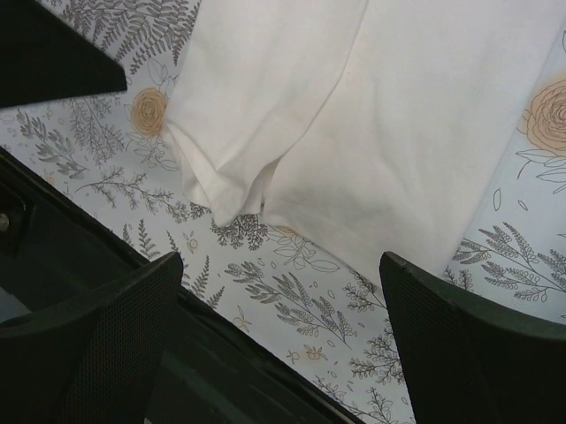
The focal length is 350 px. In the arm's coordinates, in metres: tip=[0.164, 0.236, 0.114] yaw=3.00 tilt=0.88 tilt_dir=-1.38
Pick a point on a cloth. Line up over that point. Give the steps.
Cloth: at (387, 152)
Spot straight below the gripper: (335, 235)
Gap right in the picture ~ 0.035 m
Gap up in the picture ~ 0.055 m
Picture right, in the arm's axes = (cos(yaw), sin(yaw)) = (cos(3.00), sin(3.00)) = (-0.990, 0.141)
Picture up, in the arm's axes = (-sin(yaw), cos(yaw)) = (-0.141, -0.990)
Move = gap right * picture right + gap up * picture up = 0.035 * (-0.990, 0.141) + 0.055 * (-0.141, -0.990) = (-0.042, -0.050) m
Target = tip + move = (0.164, 0.236) + (-0.042, -0.050) = (0.122, 0.186) m
Distance to move = sqrt((-0.042)**2 + (-0.050)**2) = 0.065 m
Already lined up (within 0.02 m)? 0.065 >= 0.02, so no
